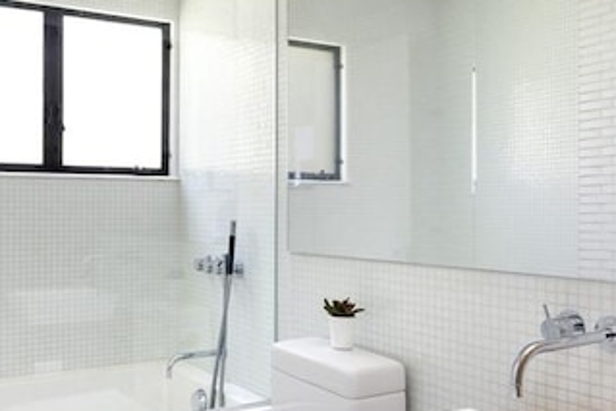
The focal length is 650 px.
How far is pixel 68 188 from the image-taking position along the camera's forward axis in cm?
247

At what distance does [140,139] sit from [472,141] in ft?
4.73

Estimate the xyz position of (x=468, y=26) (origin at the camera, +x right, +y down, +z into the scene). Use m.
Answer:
(0.39, -0.44, 1.68)

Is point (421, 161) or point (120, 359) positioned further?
point (120, 359)

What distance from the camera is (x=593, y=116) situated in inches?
53.3

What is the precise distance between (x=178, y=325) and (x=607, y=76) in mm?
1801

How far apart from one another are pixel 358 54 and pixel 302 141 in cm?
38

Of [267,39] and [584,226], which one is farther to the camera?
[267,39]

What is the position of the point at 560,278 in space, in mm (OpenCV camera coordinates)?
(521, 155, 1386)

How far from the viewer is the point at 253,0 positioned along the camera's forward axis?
257cm

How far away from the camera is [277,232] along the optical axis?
247 cm

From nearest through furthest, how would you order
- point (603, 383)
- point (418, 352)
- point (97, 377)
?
point (603, 383)
point (418, 352)
point (97, 377)

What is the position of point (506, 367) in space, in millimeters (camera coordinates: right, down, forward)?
(448, 370, 1496)

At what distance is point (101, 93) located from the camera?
253cm

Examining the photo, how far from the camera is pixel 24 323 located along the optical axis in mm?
2320

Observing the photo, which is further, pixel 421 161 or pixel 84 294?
pixel 84 294

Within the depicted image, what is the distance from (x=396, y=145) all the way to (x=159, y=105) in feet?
3.66

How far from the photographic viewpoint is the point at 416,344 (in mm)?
1769

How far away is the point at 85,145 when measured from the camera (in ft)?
8.24

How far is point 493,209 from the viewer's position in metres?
1.57

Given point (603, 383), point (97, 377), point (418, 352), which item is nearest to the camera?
point (603, 383)

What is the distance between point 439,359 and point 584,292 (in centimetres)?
47

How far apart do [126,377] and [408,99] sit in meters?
1.44
